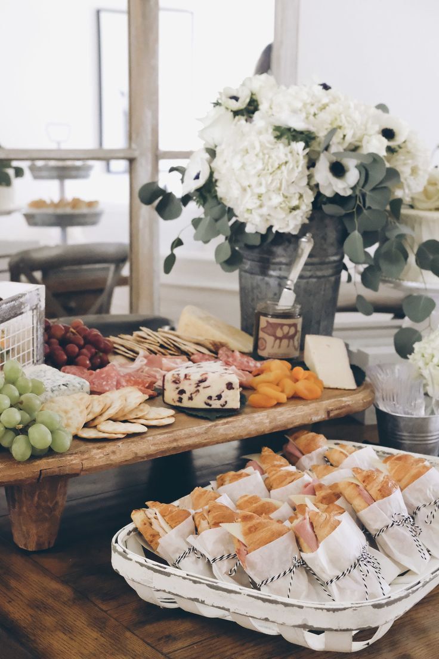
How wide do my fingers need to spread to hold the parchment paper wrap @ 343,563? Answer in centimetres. ~9 cm.
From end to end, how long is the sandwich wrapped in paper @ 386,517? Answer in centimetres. ~15 cm.
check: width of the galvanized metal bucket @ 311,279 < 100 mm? No.
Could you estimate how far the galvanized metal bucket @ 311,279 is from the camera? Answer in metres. ~1.95 m.
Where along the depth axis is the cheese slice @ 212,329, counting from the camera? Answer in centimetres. ~198 cm.
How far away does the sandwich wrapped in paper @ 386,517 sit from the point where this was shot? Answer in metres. ~1.41 m.
